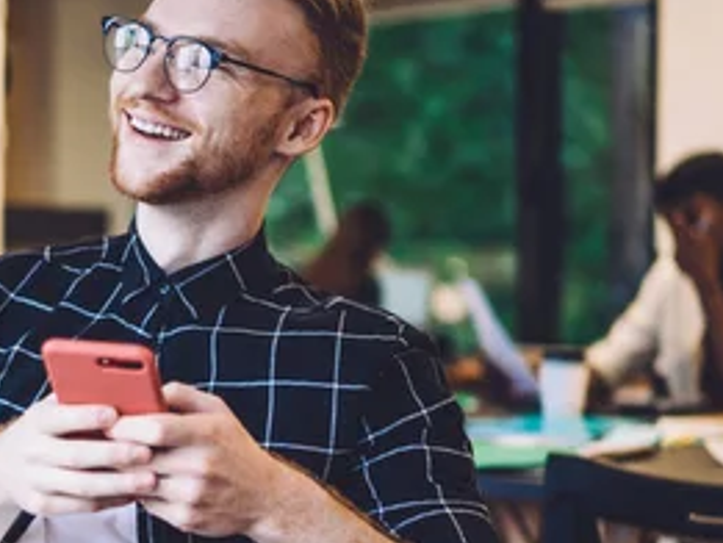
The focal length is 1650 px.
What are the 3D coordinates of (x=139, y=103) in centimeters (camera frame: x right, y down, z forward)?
(-20, -15, 146)

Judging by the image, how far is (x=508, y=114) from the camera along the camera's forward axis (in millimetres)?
6664

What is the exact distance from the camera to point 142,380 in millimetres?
1078

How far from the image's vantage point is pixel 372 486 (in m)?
1.39

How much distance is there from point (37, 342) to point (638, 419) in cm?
177

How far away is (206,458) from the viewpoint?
1.14 meters

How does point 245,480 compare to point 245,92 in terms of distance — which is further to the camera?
point 245,92

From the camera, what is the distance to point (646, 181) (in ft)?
20.7

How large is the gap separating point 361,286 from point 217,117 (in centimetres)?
438

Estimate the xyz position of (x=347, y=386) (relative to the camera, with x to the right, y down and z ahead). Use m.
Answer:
(-0.01, 0.10, 1.40)

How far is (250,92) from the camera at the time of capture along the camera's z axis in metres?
1.48

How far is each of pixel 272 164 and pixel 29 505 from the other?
49 centimetres

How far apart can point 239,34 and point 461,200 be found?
542cm

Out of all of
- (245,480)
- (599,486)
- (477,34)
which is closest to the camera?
(245,480)

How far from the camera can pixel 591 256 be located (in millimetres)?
6422

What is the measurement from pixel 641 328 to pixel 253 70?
116 inches

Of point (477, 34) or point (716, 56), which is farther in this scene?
point (477, 34)

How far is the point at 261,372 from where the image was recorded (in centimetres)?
141

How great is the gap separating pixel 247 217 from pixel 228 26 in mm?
175

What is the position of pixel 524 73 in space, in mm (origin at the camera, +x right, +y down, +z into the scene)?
(624, -761, 6537)

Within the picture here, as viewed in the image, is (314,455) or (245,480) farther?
(314,455)

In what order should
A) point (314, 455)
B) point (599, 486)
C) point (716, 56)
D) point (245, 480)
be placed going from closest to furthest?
point (245, 480)
point (314, 455)
point (599, 486)
point (716, 56)

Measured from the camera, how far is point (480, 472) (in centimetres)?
238
